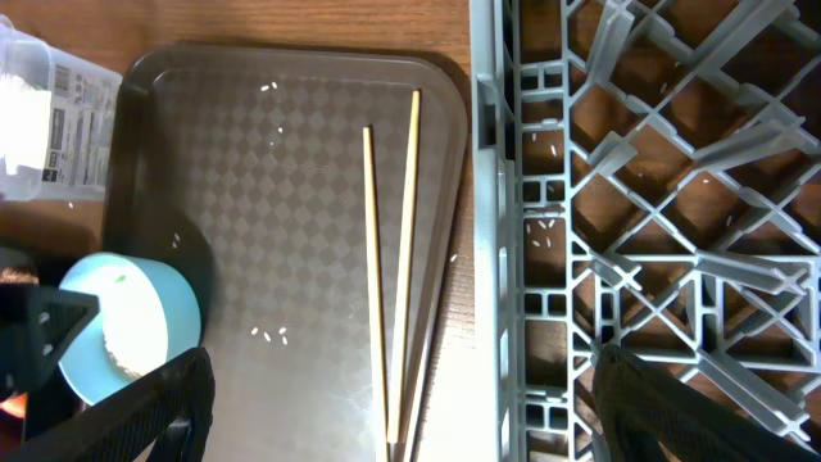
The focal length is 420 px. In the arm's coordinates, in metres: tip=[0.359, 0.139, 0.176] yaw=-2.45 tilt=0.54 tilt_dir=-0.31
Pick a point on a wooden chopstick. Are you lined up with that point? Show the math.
Wooden chopstick: pixel (412, 162)
Where the gripper would land: (469, 315)
Error right in the picture: about -0.053 m
Error up in the picture: about 0.083 m
Picture right, in the arm's axes = (cos(yaw), sin(yaw)) = (cos(-2.45), sin(-2.45)) = (-0.770, -0.638)
Picture up, in the arm's axes = (-sin(yaw), cos(yaw)) = (0.638, -0.770)
Move = error right * picture right + error up * picture up = -0.053 * (-0.770, -0.638) + 0.083 * (0.638, -0.770) = (0.094, -0.030) m
New position = tip + move = (0.359, 0.139) + (0.094, -0.030) = (0.453, 0.109) m
Distance to move = sqrt(0.094^2 + (-0.030)^2) = 0.099 m
Lined up (within 0.02 m)? 0.099 >= 0.02, so no
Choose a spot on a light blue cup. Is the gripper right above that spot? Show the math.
Light blue cup: pixel (95, 377)
Where the gripper would land: (469, 315)
Error right in the picture: about -0.315 m
Error up in the picture: about -0.083 m
Picture right, in the arm's axes = (cos(yaw), sin(yaw)) = (cos(-2.45), sin(-2.45)) = (-0.770, -0.638)
Picture up, in the arm's axes = (-sin(yaw), cos(yaw)) = (0.638, -0.770)
Move = error right * picture right + error up * picture up = -0.315 * (-0.770, -0.638) + (-0.083) * (0.638, -0.770) = (0.190, 0.265) m
New position = tip + move = (0.359, 0.139) + (0.190, 0.265) = (0.549, 0.404) m
Distance to move = sqrt(0.190^2 + 0.265^2) = 0.326 m
Lined up (within 0.02 m)? 0.326 >= 0.02, so no
